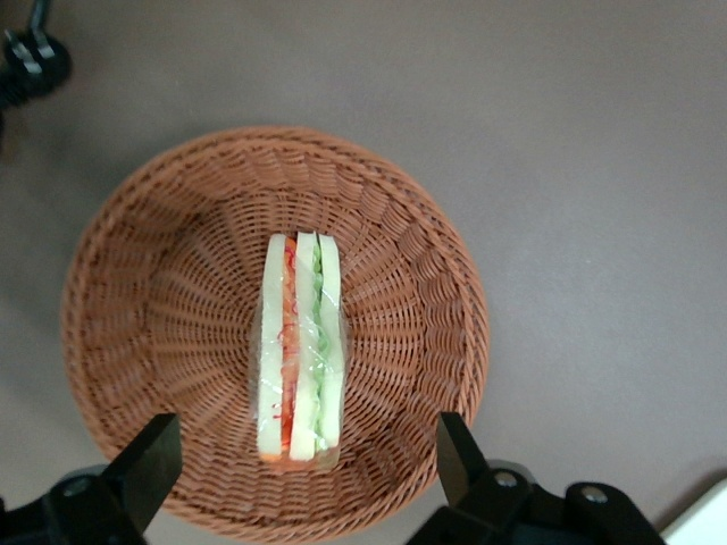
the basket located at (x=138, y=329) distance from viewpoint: 33.9 cm
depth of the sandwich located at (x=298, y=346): 26.3 cm
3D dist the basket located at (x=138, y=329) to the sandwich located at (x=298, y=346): 15.6 cm
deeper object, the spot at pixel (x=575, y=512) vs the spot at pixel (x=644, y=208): The spot at pixel (x=644, y=208)
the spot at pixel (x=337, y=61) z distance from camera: 32.7 cm
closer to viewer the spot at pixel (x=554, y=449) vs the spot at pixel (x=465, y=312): The spot at pixel (x=465, y=312)
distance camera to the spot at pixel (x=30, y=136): 33.6 cm
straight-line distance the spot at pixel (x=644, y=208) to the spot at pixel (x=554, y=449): 20.5 cm
